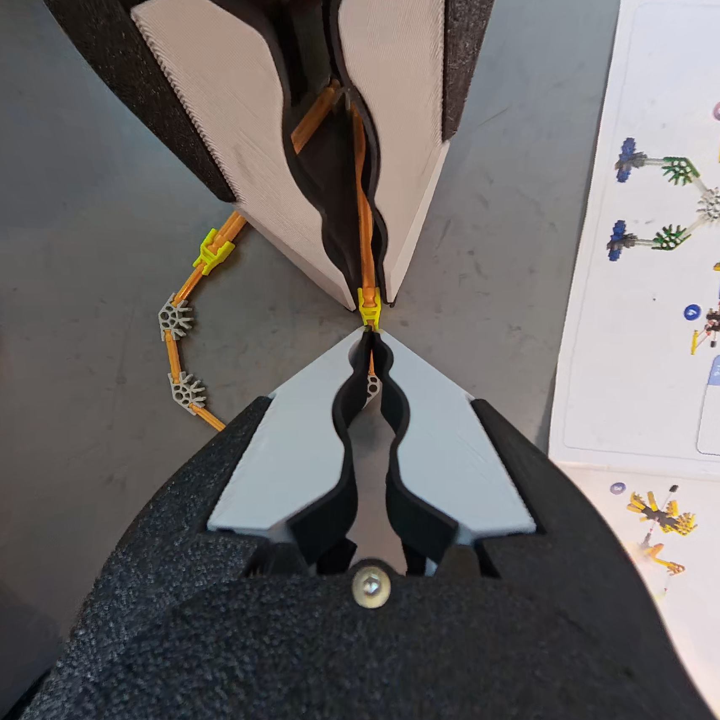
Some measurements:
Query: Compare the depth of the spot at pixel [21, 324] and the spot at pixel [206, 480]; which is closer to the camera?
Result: The spot at pixel [206, 480].
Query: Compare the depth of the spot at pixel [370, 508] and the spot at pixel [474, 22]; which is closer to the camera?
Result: The spot at pixel [474, 22].
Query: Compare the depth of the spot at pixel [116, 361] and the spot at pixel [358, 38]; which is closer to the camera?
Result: The spot at pixel [358, 38].
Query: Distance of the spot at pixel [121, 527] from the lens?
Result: Approx. 18.2 cm.
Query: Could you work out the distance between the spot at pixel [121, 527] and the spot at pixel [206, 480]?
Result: Approx. 15.7 cm.
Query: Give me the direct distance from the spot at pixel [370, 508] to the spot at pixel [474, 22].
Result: Approx. 17.8 cm.
